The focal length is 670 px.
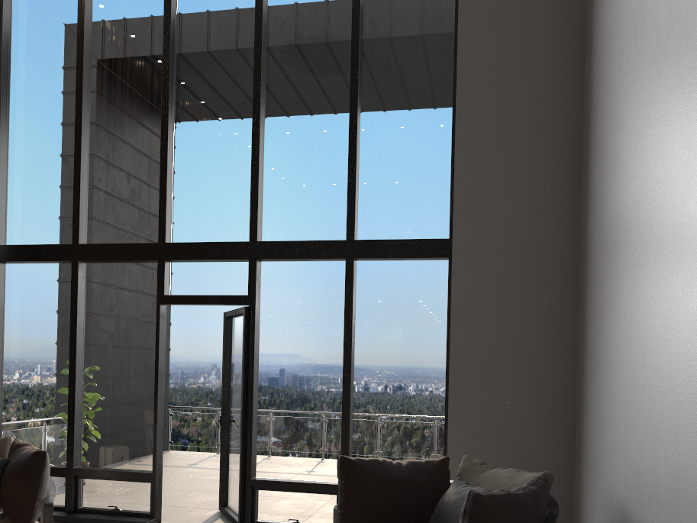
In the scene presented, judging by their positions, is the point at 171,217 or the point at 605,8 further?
the point at 171,217

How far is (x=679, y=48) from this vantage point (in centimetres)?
265

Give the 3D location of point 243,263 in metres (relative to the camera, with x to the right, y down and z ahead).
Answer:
(-0.93, 0.03, 5.97)

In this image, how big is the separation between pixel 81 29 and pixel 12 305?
2626mm

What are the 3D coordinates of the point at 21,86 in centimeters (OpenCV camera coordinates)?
(-311, -163, 670)

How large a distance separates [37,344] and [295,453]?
8.89 feet

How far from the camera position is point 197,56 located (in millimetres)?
6357

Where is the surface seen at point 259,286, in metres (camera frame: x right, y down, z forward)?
(-0.78, 0.22, 5.90)

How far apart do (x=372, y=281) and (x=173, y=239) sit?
6.12 feet

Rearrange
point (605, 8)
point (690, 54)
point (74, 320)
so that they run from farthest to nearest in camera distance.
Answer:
point (74, 320) > point (605, 8) > point (690, 54)

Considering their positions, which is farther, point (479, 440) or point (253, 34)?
point (253, 34)

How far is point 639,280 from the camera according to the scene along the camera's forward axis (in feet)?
10.1

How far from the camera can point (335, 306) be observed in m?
5.74

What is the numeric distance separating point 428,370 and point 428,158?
177 centimetres

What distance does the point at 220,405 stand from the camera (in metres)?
23.7

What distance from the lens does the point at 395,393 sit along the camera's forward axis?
5514 millimetres

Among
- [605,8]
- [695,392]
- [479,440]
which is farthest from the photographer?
[479,440]

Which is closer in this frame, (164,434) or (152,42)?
(152,42)

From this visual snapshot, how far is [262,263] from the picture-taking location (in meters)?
5.93

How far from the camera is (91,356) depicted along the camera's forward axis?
6131 millimetres

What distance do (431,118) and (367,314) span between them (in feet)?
5.62

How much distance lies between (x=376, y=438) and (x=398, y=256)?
1.53m

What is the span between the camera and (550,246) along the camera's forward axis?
519cm
